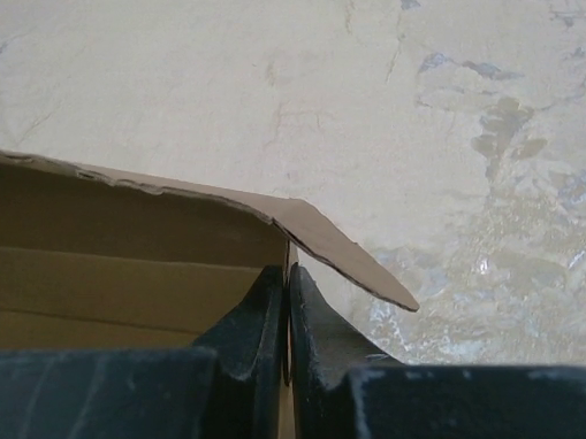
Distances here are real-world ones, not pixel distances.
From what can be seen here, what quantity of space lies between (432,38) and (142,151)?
0.234m

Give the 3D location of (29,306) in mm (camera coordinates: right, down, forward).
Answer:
(-138, 45, 233)

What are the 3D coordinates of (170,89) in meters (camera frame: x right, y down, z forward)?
(-0.089, -0.095, 0.330)

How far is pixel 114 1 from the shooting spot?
0.386 meters

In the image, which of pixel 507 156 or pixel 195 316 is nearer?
pixel 195 316

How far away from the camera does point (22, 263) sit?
0.210 meters

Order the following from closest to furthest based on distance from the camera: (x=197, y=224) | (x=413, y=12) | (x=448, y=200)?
1. (x=197, y=224)
2. (x=448, y=200)
3. (x=413, y=12)

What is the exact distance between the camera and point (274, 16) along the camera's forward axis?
369mm

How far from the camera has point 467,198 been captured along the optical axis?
27.6 cm

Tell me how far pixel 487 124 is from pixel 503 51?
0.078 m

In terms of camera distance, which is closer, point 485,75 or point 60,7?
point 485,75

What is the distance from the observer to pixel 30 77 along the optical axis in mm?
341

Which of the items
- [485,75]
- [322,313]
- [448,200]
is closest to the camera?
[322,313]

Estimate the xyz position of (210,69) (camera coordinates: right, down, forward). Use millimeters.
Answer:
(-62, -113, 340)

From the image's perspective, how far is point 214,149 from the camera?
0.300m

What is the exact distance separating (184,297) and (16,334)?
0.099 meters

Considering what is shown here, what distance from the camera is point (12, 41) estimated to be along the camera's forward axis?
0.363 m

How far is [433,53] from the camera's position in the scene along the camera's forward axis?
1.119 ft

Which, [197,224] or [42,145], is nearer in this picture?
[197,224]

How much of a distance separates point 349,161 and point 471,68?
0.414 feet

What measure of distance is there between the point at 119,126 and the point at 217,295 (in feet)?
0.554

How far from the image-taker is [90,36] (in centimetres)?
36.4

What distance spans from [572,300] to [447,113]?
0.142m
